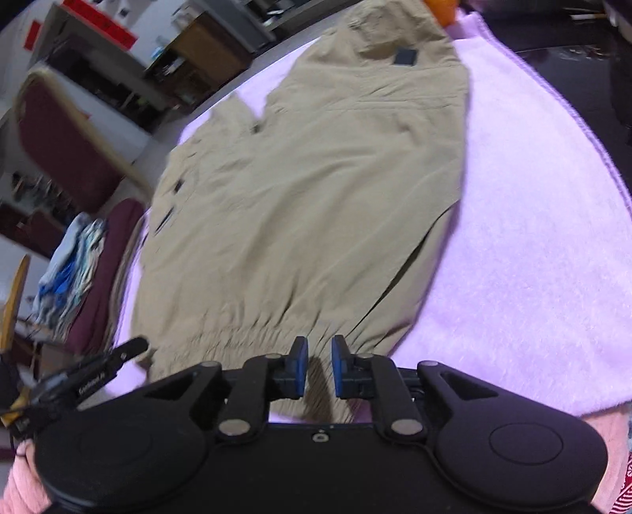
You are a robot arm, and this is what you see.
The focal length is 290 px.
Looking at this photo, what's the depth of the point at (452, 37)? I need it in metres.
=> That's 0.248 m.
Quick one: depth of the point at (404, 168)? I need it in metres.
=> Its depth is about 0.225 m.
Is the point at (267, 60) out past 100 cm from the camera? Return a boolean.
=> true
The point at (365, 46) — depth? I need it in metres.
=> It's roughly 0.298 m from the lens.
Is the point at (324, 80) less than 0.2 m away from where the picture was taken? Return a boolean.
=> false
